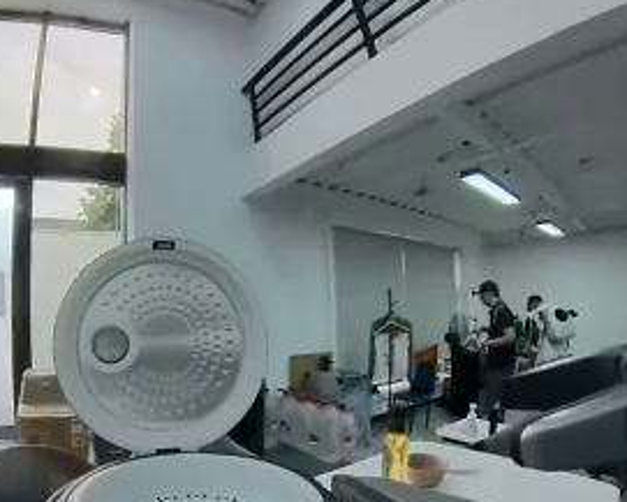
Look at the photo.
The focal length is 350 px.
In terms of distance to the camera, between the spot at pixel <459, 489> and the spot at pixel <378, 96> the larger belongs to the spot at pixel <378, 96>.
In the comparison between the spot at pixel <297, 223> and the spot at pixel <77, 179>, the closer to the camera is the spot at pixel <77, 179>.
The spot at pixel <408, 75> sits 244 cm from the camera.
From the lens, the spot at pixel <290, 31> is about 388 cm away.
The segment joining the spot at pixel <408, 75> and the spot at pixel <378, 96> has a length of 27 cm.
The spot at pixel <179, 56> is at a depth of 384 cm.
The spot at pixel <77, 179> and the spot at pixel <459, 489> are 373 cm apart.
